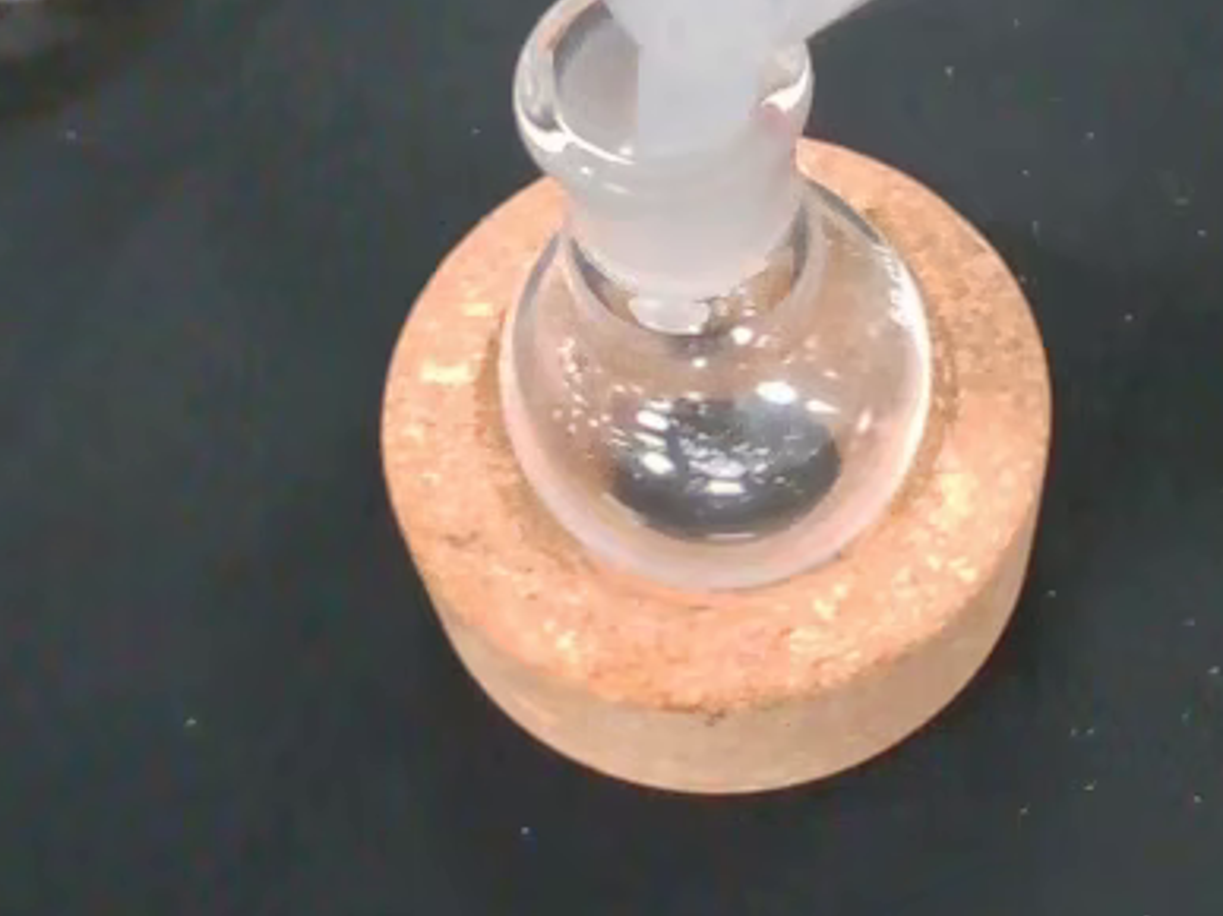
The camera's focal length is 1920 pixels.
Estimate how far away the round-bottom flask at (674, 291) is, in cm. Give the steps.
Actual span ≈ 4.5 cm
Opposite edges: (530, 283), (921, 305)
Span in the image = √((921 − 530)² + (305 − 283)²) = 392 px
Depth = focal length × actual span ÷ span in the image = 1920 × 4.5 ÷ 392 = 22.0 cm
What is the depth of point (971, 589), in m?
0.214
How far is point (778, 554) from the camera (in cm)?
21.4
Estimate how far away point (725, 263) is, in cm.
19.0
